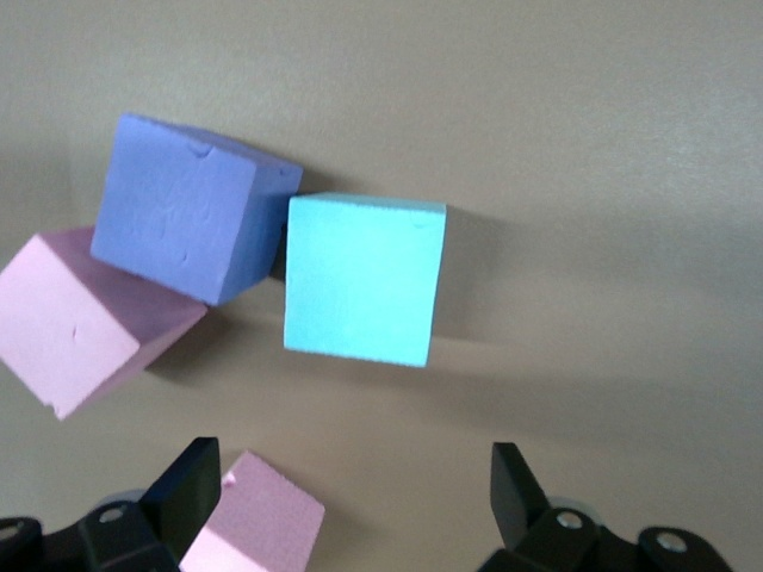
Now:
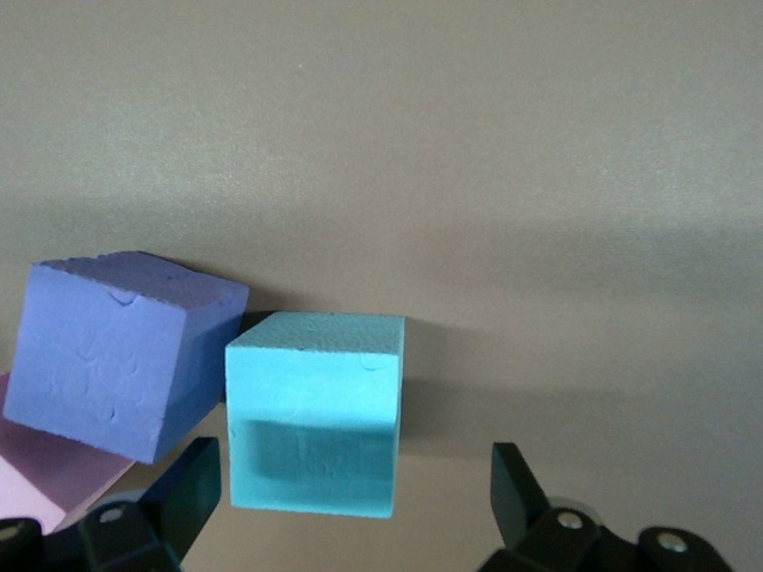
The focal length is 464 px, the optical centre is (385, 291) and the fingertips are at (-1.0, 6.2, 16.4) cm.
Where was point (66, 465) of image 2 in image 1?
[142, 307]
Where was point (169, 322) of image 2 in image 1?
[240, 174]
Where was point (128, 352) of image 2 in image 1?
[201, 200]
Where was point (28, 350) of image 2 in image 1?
[113, 194]
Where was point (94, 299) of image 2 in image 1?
[174, 150]
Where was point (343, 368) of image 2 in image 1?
[395, 224]
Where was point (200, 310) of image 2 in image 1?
[266, 169]
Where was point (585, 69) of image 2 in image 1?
out of view
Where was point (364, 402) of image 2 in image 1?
[410, 257]
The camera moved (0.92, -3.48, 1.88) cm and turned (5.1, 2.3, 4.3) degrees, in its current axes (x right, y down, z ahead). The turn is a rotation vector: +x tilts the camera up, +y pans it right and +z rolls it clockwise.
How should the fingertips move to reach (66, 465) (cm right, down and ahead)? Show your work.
Match in image 1: (142, 307)
Lens distortion: small
Corrected for the turn = (142, 307) rotated by (-5.1, -2.3, -4.3) degrees = (119, 369)
Shift in y = 369 - 465 = -96 px
Pixels from centre = 369 - 291 = 78 px
Depth = (focal length · move down - pixels from centre · move ahead) / shift = (464 · (-3.48) - 78 · 1.88) / (-96) = (-1614.72 - 146.64) / (-96) = -1761.36 / (-96) = 18.3 cm
Right of the camera ≈ -12.8 cm
Down from the camera ≈ 7.0 cm
Offset = (right, down, depth) - fingertips = (-12.8, 7.0, 18.3) - (-1.0, 6.2, 16.4) = (-11.8, 0.8, 1.9) cm
Between the fingers? no
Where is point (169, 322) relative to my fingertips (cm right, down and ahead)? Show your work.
Match in image 1: (240, 174)
Lens distortion: small
Corrected for the turn = (240, 174) rotated by (-5.1, -2.3, -4.3) degrees = (215, 228)
Shift in y = 228 - 322 = -94 px
Pixels from centre = 228 - 291 = -63 px
Depth = (focal length · move down - pixels from centre · move ahead) / shift = (464 · (-3.48) - (-63) · 1.88) / (-94) = (-1614.72 - (-118.44)) / (-94) = -1496.28 / (-94) = 15.9 cm
Right of the camera = (x - centre x) · depth / focal length = (169 - 385) · 15.9 / 464 = -7.4 cm
Down from the camera = (y - centre y) · depth / focal length = (322 - 291) · 15.9 / 464 = 1.1 cm
Offset = (right, down, depth) - fingertips = (-7.4, 1.1, 15.9) - (-1.0, 6.2, 16.4) = (-6.4, -5.1, -0.5) cm
Between the fingers? no
